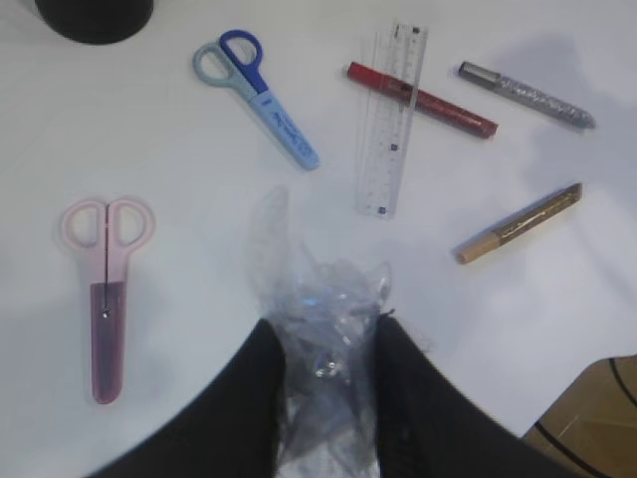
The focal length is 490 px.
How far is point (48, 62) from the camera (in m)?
0.335
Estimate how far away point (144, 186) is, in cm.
32.6
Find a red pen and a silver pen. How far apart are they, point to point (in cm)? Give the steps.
Red pen: at (383, 84), depth ≈ 38.7 cm
Silver pen: at (503, 85), depth ≈ 40.8 cm
Difference across the image ≈ 10.2 cm
Depth difference = 40.8 − 38.7 = 2.1 cm
Total distance = √(difference across the image² + depth difference²) = √(10.2² + 2.1²) = 10.4 cm
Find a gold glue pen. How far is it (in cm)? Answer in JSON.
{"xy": [564, 198], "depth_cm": 39.0}
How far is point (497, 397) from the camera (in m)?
0.340
